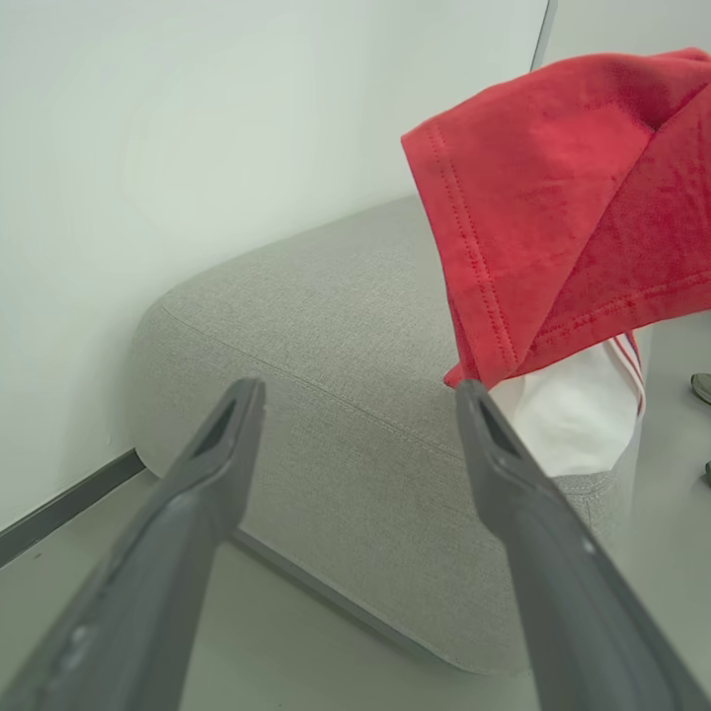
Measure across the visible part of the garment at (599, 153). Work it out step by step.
Real size ≈ 12.4 cm
Edges: (582, 57), (631, 328)
Size in the image = √((631 − 582)² + (328 − 57)²) = 275 px
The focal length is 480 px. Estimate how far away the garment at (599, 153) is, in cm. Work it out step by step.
Distance from the camera = focal length × real size ÷ size in the image = 480 × 12.4 ÷ 275 = 21.6 cm
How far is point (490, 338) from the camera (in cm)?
22.6
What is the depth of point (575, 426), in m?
0.30
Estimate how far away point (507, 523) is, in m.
0.10
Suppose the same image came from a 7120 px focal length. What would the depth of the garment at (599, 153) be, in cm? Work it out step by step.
Distance from the camera = focal length × real size ÷ size in the image = 7120 × 12.4 ÷ 275 = 321.0 cm
